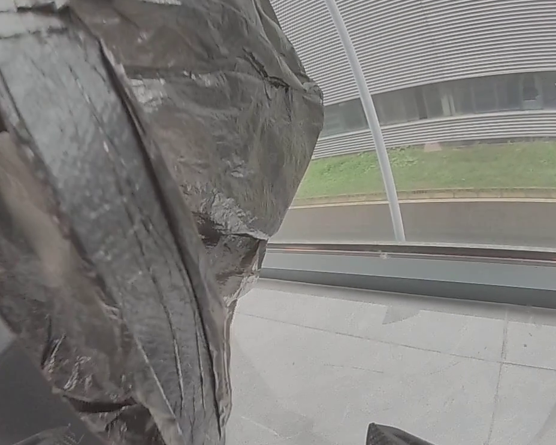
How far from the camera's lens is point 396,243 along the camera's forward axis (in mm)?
673

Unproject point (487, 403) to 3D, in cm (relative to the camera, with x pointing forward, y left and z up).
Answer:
(39.0, -33.6, -25.8)

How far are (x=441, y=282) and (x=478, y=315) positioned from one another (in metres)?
0.092

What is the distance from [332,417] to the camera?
470mm

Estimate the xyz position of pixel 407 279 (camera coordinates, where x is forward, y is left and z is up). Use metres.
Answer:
(0.614, -0.264, -0.108)

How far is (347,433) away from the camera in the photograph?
43.7 centimetres

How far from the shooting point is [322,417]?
0.477 meters

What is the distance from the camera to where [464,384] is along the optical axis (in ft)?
1.417

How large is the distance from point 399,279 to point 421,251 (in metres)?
0.082

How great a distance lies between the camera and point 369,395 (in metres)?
0.480

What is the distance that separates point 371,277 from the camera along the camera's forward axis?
65.9 cm

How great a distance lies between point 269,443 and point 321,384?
0.472 ft

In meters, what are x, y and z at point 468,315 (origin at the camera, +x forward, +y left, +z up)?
(0.531, -0.362, -0.158)

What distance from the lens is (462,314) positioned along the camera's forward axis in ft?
1.766

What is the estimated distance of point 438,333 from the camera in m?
0.527
